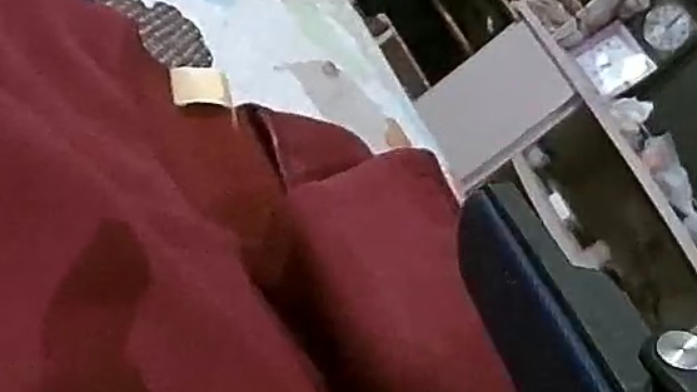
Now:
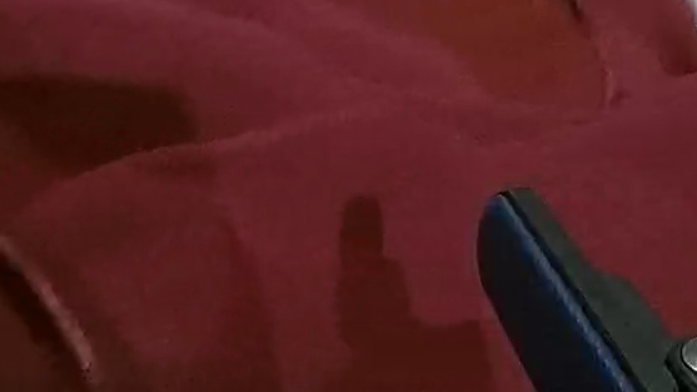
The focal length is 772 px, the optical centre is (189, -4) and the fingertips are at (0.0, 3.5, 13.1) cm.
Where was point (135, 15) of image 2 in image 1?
out of view
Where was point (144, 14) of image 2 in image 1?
out of view
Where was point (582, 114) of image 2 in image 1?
[272, 249]
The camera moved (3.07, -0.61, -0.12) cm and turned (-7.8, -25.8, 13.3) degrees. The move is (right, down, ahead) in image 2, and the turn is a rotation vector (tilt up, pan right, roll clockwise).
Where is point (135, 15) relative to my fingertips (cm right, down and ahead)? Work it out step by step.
Same point in image 1: out of view, so can't triangulate
Depth by eye ≈ 17.2 cm
Right of the camera = (x − centre x) × depth ÷ focal length = (135 − 189) × 17.2 ÷ 772 = -1.2 cm
Down from the camera = (y − centre y) × depth ÷ focal length = (15 − (-4)) × 17.2 ÷ 772 = 0.4 cm
From the fingertips = (right, down, depth) − fingertips = (-1.2, 0.4, 17.2) − (0.0, 3.5, 13.1) = (-1.2, -3.1, 4.1) cm
Between the fingers? no
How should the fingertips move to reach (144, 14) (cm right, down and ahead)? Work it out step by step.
Same point in image 1: out of view, so can't triangulate
Depth by eye ≈ 17.4 cm
Right of the camera = (x − centre x) × depth ÷ focal length = (144 − 189) × 17.4 ÷ 772 = -1.0 cm
Down from the camera = (y − centre y) × depth ÷ focal length = (14 − (-4)) × 17.4 ÷ 772 = 0.4 cm
From the fingertips = (right, down, depth) − fingertips = (-1.0, 0.4, 17.4) − (0.0, 3.5, 13.1) = (-1.0, -3.1, 4.3) cm
Between the fingers? no
